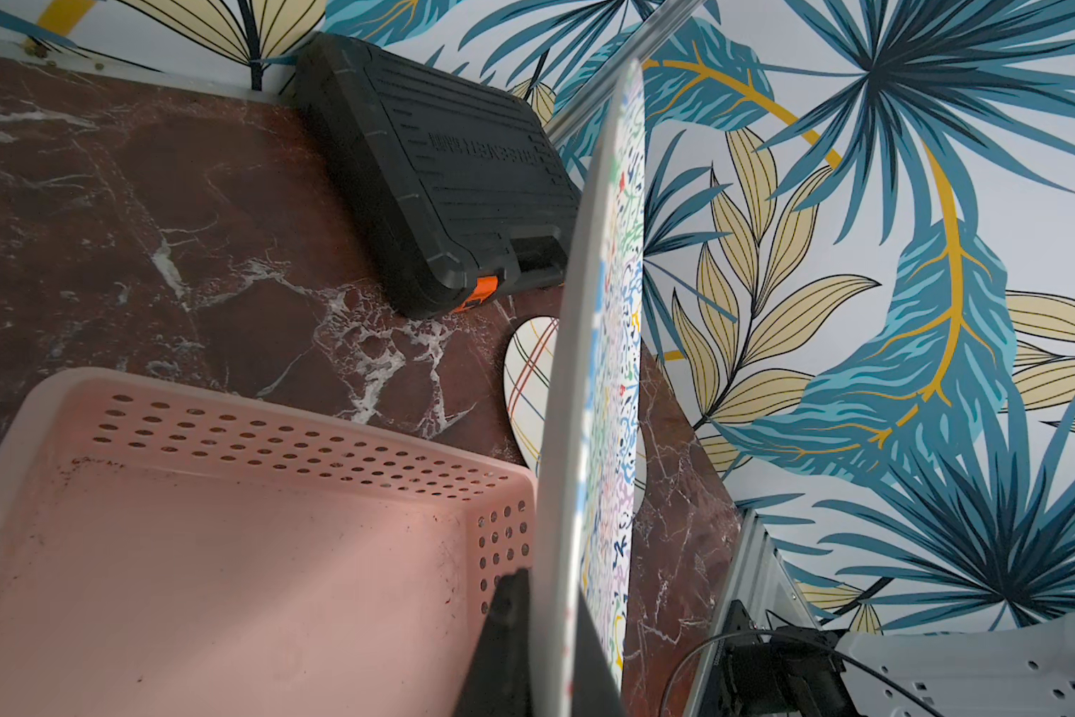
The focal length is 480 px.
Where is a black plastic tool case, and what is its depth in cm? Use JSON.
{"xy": [448, 171], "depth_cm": 49.5}
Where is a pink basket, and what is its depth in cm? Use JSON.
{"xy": [246, 564], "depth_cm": 28.7}
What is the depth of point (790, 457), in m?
0.787
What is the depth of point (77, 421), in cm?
22.9
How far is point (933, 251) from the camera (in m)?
0.639
